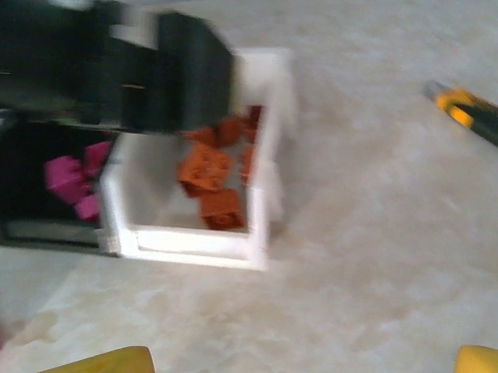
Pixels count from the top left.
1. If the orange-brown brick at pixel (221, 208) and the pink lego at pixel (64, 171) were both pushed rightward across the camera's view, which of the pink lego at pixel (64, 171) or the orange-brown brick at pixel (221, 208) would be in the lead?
the orange-brown brick
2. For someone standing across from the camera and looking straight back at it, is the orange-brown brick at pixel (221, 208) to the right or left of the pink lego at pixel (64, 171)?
left
